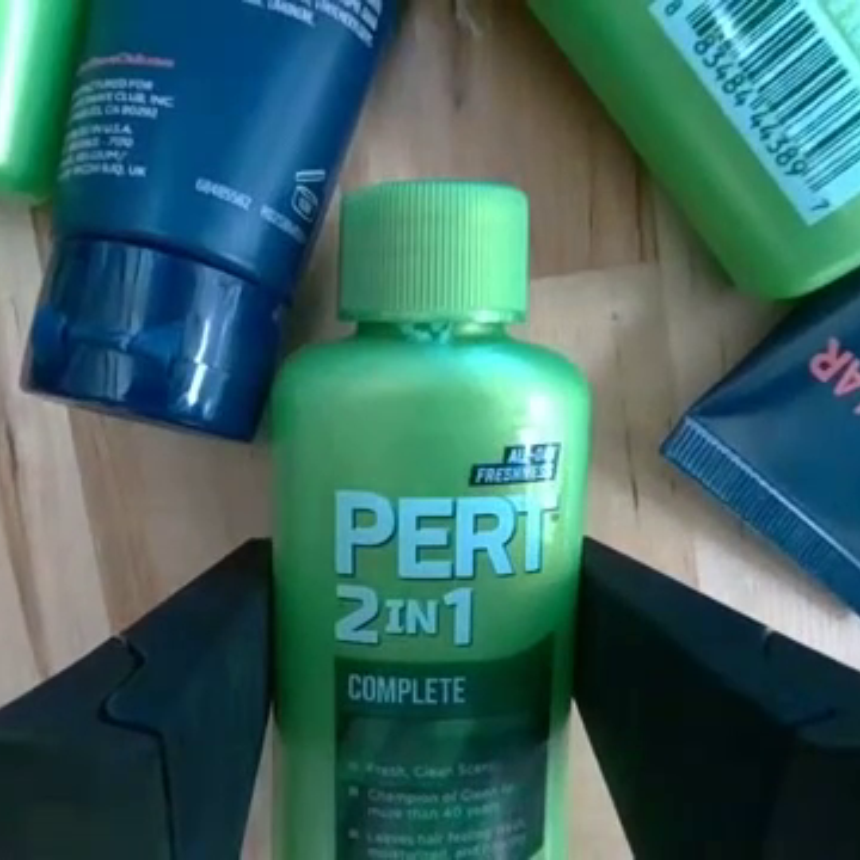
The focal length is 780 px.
(1) Sorting by position in the frame with the lowest in the image listed first, which of the green Pert bottle located at column 426, row 409 or the dark blue tube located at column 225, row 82 comes first?
Solution: the green Pert bottle
(2) To push the dark blue tube out of the shot without it ever being centred, should the camera turn left or right?
Solution: right
(3) Trimming the image upward from its lower edge, which of the green Pert bottle located at column 426, row 409 or the dark blue tube is the last to be trimmed off?
Solution: the dark blue tube
(4) Which side of the image centre has room free of the dark blue tube, right or left?
Solution: right
